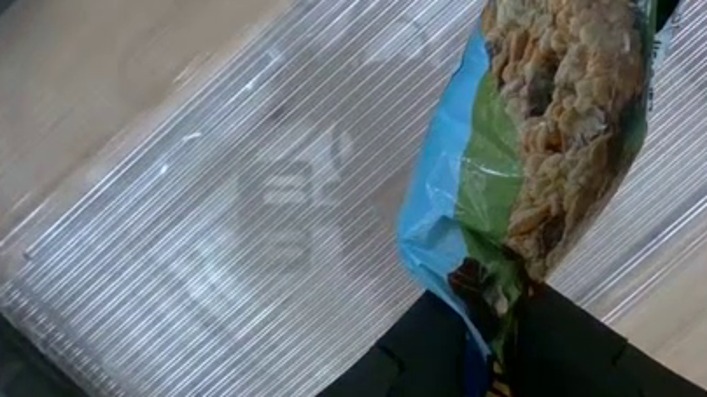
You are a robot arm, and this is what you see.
Prompt: How far does the spot at (378, 156) lie from the point of view of this shot?
Response: 146 mm

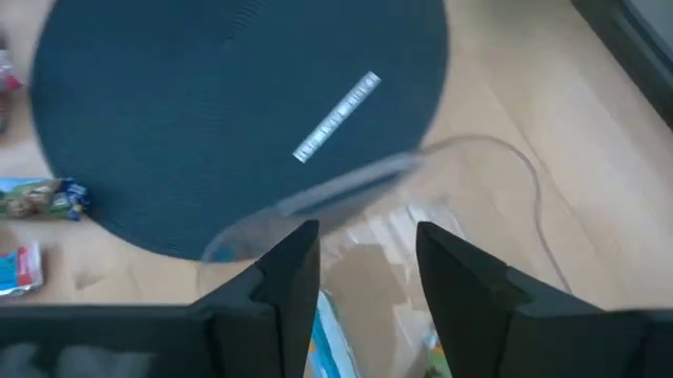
Prompt: How far does the spot at (86, 208) lie from the point of view of this shot?
Response: 281 mm

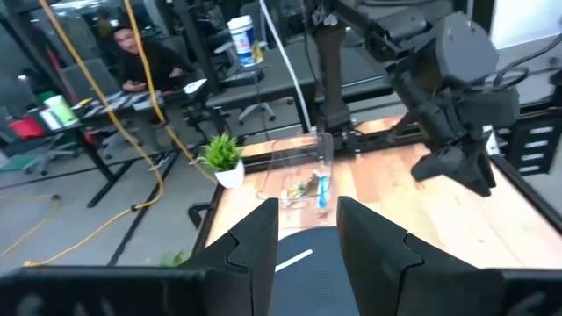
Prompt: How far does the spot at (509, 30) lie from the point of view of this shot?
Response: 2851 mm

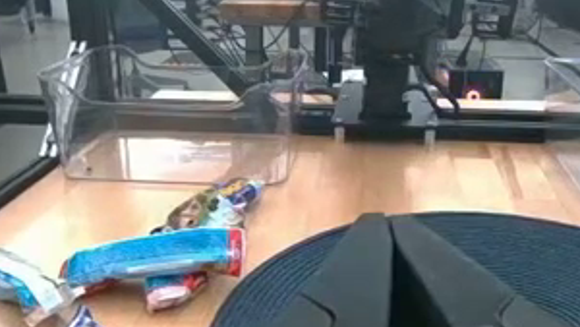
Prompt: How far does the spot at (198, 74) lie from the point of view of this shot?
Response: 822 mm

